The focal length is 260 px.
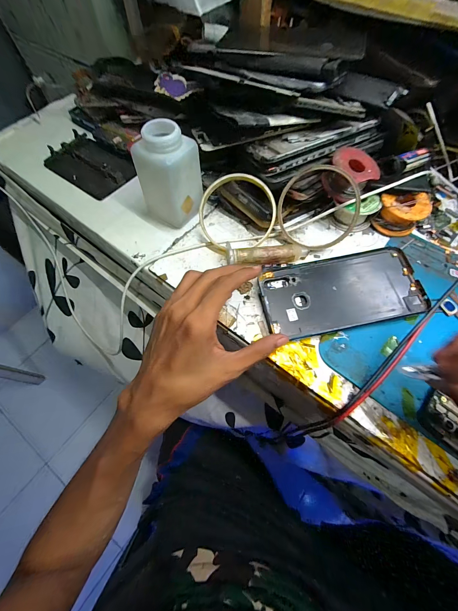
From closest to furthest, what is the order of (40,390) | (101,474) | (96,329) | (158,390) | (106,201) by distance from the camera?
1. (158,390)
2. (101,474)
3. (106,201)
4. (96,329)
5. (40,390)

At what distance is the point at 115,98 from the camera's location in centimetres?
34.4

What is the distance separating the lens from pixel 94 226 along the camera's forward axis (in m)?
0.308

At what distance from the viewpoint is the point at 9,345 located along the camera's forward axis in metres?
1.258

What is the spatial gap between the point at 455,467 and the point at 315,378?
0.390 ft

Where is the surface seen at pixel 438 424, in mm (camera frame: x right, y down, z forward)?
(167, 94, 203)

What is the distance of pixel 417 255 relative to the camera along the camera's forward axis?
288 millimetres

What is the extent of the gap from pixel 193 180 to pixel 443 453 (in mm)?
335

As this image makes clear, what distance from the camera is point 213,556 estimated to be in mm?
363

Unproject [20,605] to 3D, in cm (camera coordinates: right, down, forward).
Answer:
(-16.9, 24.4, 20.8)

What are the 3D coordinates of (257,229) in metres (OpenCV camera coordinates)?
(0.034, -0.090, 0.304)

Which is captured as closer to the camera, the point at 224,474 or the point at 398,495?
the point at 398,495

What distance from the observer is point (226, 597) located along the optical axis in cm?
33.5

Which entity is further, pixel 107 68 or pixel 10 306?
pixel 10 306

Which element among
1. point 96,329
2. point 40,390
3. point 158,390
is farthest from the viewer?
point 40,390

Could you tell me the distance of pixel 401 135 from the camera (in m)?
0.297

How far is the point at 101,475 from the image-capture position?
225 millimetres

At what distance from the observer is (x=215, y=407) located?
1.281 feet

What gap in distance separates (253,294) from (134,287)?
0.169 metres

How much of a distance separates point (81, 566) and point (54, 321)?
34.1 cm

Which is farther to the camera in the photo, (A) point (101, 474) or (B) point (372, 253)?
(B) point (372, 253)

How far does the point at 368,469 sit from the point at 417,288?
198 millimetres

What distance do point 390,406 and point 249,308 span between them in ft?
0.488
